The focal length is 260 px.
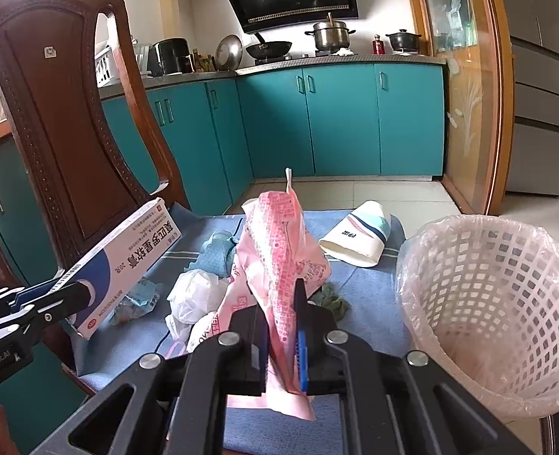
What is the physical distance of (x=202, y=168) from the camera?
3.829 ft

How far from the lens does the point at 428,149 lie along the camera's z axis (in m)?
1.349

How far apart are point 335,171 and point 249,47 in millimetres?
1018

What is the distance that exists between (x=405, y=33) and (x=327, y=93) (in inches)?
31.20

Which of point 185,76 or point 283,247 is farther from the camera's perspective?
point 185,76

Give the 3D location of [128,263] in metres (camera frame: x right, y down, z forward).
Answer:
(-0.116, 0.028, 0.175)

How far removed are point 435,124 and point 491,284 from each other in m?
1.326

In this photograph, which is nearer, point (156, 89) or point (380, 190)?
point (156, 89)

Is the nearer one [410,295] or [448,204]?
[410,295]

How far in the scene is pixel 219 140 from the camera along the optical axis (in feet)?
4.232

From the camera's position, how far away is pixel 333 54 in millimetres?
1231

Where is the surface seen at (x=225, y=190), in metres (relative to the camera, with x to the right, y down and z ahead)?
(-0.293, -0.201, 1.398)

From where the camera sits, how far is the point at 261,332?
3.27 inches

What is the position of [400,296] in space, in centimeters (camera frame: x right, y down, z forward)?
(11.0, 6.3, 21.4)

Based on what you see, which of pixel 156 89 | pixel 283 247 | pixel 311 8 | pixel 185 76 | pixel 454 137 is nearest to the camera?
pixel 283 247

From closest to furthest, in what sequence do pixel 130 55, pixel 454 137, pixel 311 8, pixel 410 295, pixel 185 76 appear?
pixel 410 295
pixel 130 55
pixel 185 76
pixel 454 137
pixel 311 8

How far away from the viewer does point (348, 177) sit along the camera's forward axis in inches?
62.75

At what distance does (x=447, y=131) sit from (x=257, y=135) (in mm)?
1193

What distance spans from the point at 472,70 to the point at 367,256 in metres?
1.175

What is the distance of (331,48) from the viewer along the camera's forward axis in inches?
52.80

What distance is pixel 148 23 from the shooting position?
1.172m

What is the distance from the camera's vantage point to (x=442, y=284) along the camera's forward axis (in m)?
0.320

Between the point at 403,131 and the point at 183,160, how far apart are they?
3.973 feet
